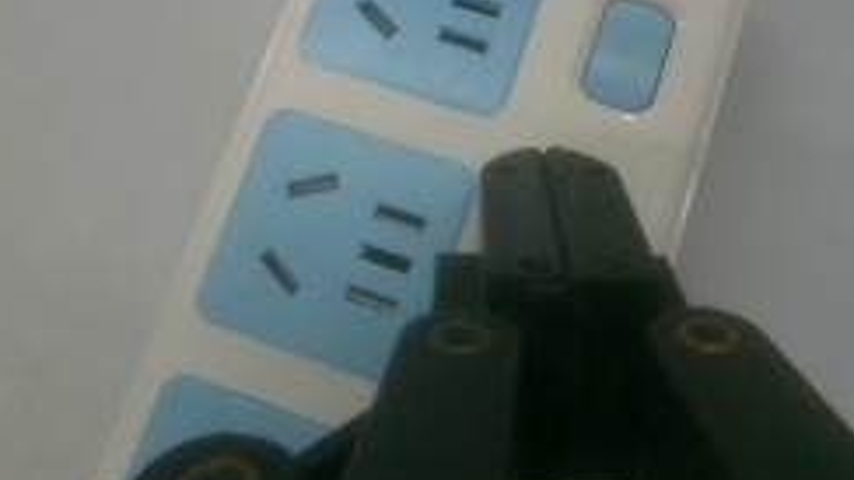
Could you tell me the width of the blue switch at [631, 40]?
1.1 centimetres.

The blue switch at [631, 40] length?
1.8 centimetres.

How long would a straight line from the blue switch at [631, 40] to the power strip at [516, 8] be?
1.9 centimetres.

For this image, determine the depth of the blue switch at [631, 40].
11.8 centimetres.

